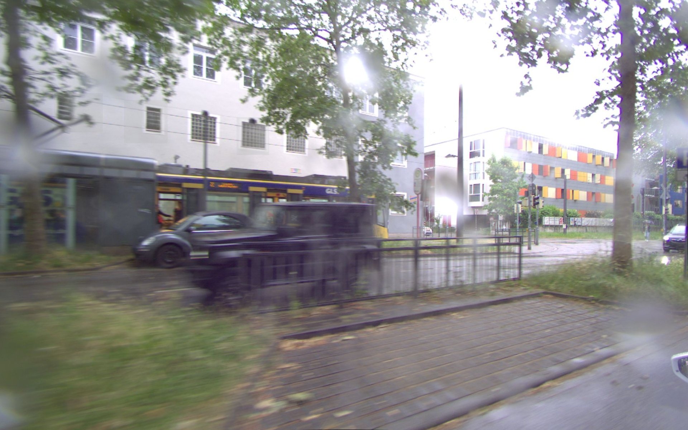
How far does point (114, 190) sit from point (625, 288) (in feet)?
41.4

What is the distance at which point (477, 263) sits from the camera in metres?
6.49

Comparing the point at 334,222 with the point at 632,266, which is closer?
the point at 334,222

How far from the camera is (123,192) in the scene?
34.4 ft

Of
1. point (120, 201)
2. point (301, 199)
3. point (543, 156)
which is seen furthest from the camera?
point (543, 156)

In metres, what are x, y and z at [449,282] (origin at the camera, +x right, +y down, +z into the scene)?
(1.82, 1.10, 6.21)

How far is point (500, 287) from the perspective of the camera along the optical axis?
6560mm

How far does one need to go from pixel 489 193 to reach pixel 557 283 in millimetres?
37052

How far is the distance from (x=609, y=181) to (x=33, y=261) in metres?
13.1

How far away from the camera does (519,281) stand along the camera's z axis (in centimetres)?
694

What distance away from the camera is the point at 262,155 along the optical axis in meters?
22.9

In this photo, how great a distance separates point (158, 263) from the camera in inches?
362

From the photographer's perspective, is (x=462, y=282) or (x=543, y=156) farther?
(x=543, y=156)

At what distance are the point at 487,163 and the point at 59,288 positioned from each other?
44.8 metres

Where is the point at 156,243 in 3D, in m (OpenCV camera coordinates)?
(-4.93, 0.64, 9.15)

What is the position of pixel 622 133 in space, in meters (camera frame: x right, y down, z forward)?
(5.83, -1.70, 7.46)

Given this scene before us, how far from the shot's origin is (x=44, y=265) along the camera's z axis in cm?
822

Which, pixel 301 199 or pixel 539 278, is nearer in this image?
pixel 539 278

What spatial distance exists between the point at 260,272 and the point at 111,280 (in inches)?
288

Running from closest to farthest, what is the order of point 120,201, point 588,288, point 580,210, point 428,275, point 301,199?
point 428,275 < point 588,288 < point 120,201 < point 301,199 < point 580,210

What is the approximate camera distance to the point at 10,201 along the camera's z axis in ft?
35.3

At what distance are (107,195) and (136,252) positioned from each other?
2.42 metres

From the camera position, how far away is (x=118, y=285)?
10364 mm
